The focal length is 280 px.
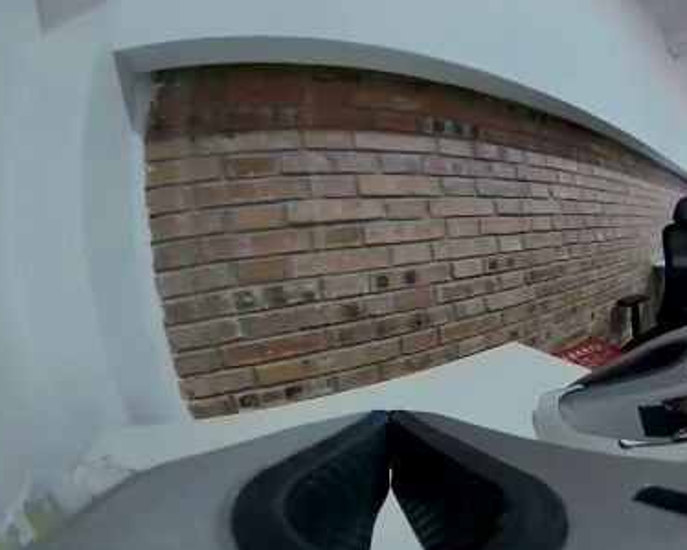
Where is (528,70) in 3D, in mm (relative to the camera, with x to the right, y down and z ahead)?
(522, -616, 597)

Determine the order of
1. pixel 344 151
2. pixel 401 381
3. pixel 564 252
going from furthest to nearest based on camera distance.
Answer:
pixel 564 252, pixel 344 151, pixel 401 381

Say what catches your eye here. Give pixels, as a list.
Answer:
- flower sprig (33, 515)

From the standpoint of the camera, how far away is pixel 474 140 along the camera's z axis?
732mm

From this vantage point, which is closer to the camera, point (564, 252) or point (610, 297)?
point (564, 252)

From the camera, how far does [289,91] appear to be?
0.601 metres

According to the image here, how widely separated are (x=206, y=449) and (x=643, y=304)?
1886 millimetres

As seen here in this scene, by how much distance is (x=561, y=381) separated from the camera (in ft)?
1.161

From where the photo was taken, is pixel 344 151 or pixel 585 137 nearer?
pixel 344 151

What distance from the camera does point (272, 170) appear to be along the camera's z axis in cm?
60.8

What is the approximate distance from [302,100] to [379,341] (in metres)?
0.627

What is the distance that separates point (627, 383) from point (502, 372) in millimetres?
371

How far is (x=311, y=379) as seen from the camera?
654 mm

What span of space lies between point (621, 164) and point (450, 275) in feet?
4.339

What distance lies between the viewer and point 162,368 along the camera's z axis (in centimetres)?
53.8

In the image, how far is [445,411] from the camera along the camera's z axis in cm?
35.9

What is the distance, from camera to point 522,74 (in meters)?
0.592

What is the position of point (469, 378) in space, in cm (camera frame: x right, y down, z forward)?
(21.6, 18.3, 43.4)
